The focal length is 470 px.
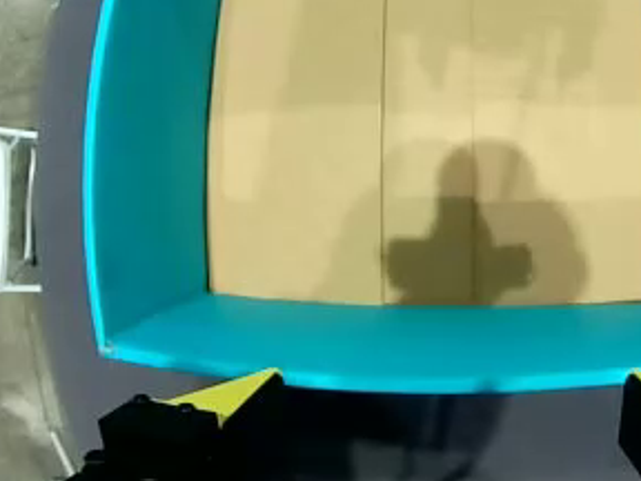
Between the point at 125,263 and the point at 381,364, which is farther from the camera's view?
the point at 125,263

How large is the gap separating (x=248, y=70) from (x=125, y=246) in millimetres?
170

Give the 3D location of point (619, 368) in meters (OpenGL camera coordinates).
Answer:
(0.134, -0.064, -0.181)

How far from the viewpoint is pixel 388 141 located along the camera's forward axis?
334 mm

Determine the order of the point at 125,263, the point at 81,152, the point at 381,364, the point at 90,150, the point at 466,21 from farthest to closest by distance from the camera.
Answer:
the point at 81,152 > the point at 466,21 > the point at 125,263 > the point at 90,150 > the point at 381,364

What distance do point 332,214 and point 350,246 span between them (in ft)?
0.087

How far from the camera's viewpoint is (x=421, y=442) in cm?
35.2

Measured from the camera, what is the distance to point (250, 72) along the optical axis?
1.179 feet

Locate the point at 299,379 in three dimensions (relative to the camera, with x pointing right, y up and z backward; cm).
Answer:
(-1.3, -6.7, -22.2)

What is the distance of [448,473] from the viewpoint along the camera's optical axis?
0.349m

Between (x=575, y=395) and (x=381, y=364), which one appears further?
(x=575, y=395)

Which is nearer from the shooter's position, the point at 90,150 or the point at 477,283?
the point at 90,150

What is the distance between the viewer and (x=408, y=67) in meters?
0.325

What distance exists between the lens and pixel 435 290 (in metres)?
0.332

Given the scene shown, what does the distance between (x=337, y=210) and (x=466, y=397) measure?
17.4 cm

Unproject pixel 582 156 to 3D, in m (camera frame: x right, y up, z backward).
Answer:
(0.184, 0.059, -0.294)

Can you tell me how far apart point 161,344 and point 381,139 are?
0.206m

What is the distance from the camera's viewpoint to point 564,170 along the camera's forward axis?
0.299 meters

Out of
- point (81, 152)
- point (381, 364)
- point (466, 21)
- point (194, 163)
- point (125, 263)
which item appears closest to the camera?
point (381, 364)

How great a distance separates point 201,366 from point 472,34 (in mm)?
285

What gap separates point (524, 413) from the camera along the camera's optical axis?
0.327m

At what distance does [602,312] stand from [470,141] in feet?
0.502

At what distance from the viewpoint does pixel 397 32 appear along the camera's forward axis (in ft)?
1.066
